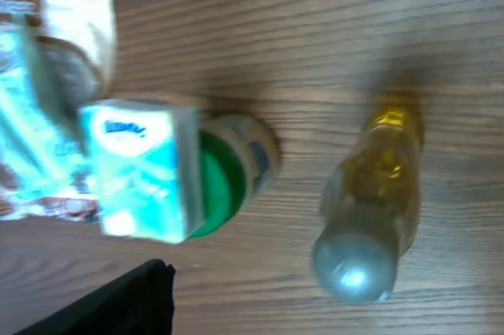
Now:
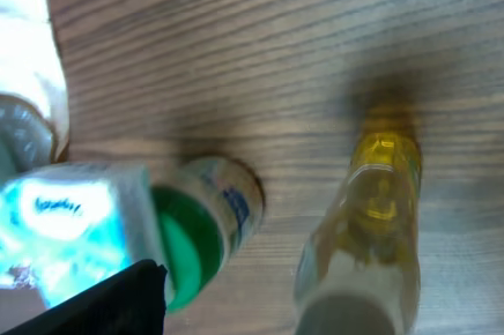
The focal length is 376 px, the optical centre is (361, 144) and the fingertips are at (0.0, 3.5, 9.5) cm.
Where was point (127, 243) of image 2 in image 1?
[177, 167]
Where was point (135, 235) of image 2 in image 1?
[183, 162]
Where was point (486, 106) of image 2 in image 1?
[484, 93]
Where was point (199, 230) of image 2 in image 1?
[230, 168]
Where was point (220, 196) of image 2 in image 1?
[247, 146]
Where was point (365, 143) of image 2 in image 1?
[377, 114]
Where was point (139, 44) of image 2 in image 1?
[186, 8]
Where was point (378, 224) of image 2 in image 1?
[386, 180]
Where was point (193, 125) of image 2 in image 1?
[225, 85]
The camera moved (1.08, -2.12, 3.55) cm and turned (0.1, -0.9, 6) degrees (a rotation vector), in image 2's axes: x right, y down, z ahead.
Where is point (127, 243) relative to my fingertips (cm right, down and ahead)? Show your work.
Same point in image 1: (177, 167)
Lens distortion: small
With the camera's turn undone = (177, 167) rotated by (-0.1, 0.9, -6) degrees = (188, 186)
Shift in x = 188 − 127 = 61 px
Pixels from centre = 188 − 361 = -173 px
Depth = (focal length × move right − pixels from centre × move ahead) / shift = (376 × 1.08 − (-173) × 3.55) / 61 = (406.08 − (-614.15)) / 61 = 1020.23 / 61 = 16.7 cm
Right of the camera = (x − centre x) × depth / focal length = (127 − 361) × 16.7 / 376 = -10.4 cm
Down from the camera = (y − centre y) × depth / focal length = (243 − 144) × 16.7 / 376 = 4.4 cm
Offset = (right, down, depth) − fingertips = (-10.4, 4.4, 16.7) − (0.0, 3.5, 9.5) = (-10.4, 0.9, 7.2) cm
If I closed now, would that point be between the fingertips? no
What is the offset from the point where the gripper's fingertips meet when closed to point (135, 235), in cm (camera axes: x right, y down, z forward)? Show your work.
Same point in image 1: (183, 162)
Lens distortion: small
With the camera's turn undone = (183, 162) rotated by (-0.1, 0.9, -6) degrees = (193, 181)
Shift in x = 193 − 135 = 58 px
Pixels from centre = 193 − 361 = -168 px
Depth = (focal length × move right − pixels from centre × move ahead) / shift = (376 × 1.08 − (-168) × 3.55) / 58 = (406.08 − (-596.4)) / 58 = 1002.48 / 58 = 17.3 cm
Right of the camera ≈ -10.6 cm
Down from the camera ≈ 4.2 cm
Offset = (right, down, depth) − fingertips = (-10.6, 4.2, 17.3) − (0.0, 3.5, 9.5) = (-10.6, 0.7, 7.8) cm
If I closed now, would that point be between the fingertips? no
